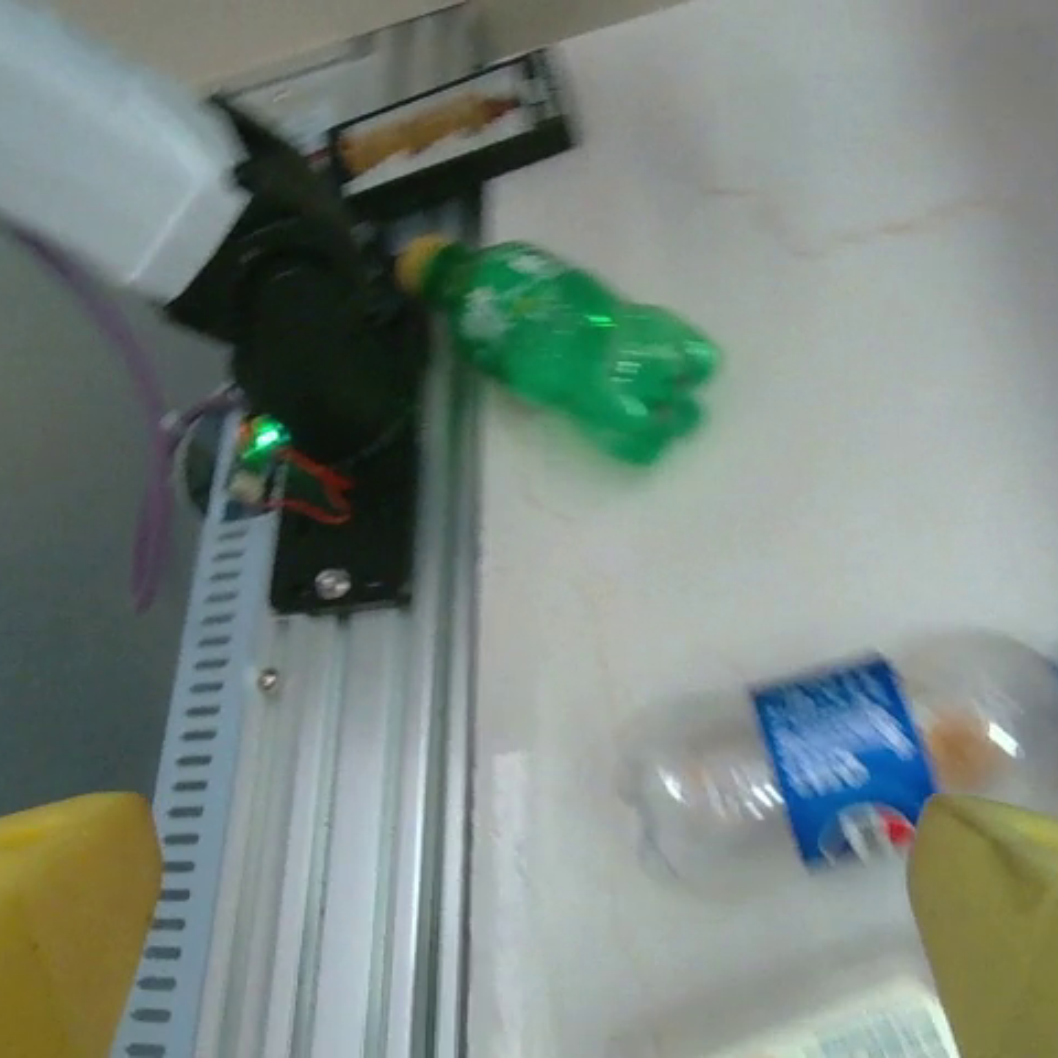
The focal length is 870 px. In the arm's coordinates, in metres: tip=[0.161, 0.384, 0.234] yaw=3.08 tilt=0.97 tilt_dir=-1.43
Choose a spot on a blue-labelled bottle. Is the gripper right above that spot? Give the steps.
Blue-labelled bottle: pixel (880, 752)
Going straight down, the gripper lands at: (722, 927)
Gap right in the image ≈ 0.053 m
Gap up in the image ≈ 0.042 m
Image right, in the arm's axes = (cos(yaw), sin(yaw)) = (cos(3.08), sin(3.08)) = (-0.998, 0.062)
Image up, in the arm's axes = (-sin(yaw), cos(yaw)) = (-0.062, -0.998)
Move = gap right · image right + gap up · image up = 0.053 · (-0.998, 0.062) + 0.042 · (-0.062, -0.998) = (-0.055, -0.039) m
Goal = tip + move = (0.161, 0.384) + (-0.055, -0.039) = (0.106, 0.345) m
Length of the move = √((-0.055)² + (-0.039)²) = 0.067 m
Lined up (within 0.02 m)? 0.067 ≥ 0.02, so no
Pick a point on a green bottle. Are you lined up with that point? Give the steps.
Green bottle: pixel (571, 355)
Going straight down, the gripper lands at: (722, 927)
Gap right in the image ≈ -0.035 m
Gap up in the image ≈ 0.205 m
Image right, in the arm's axes = (cos(yaw), sin(yaw)) = (cos(3.08), sin(3.08)) = (-0.998, 0.062)
Image up, in the arm's axes = (-sin(yaw), cos(yaw)) = (-0.062, -0.998)
Move = gap right · image right + gap up · image up = -0.035 · (-0.998, 0.062) + 0.205 · (-0.062, -0.998) = (0.022, -0.207) m
Goal = tip + move = (0.161, 0.384) + (0.022, -0.207) = (0.183, 0.177) m
Length of the move = √(0.022² + (-0.207)²) = 0.208 m
Lined up (within 0.02 m)? 0.208 ≥ 0.02, so no
